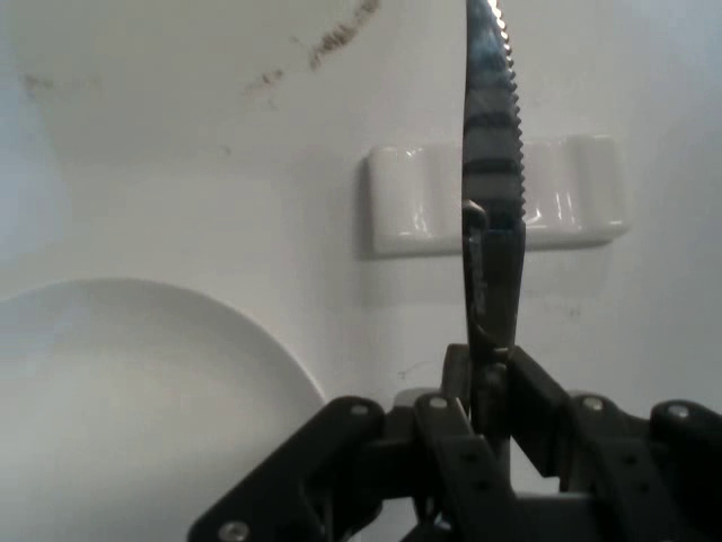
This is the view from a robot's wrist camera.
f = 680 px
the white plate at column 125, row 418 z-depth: 27 cm
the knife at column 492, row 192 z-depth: 16 cm
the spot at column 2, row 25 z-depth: 29 cm
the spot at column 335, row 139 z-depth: 29 cm
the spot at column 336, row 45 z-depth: 29 cm
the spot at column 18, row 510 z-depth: 26 cm
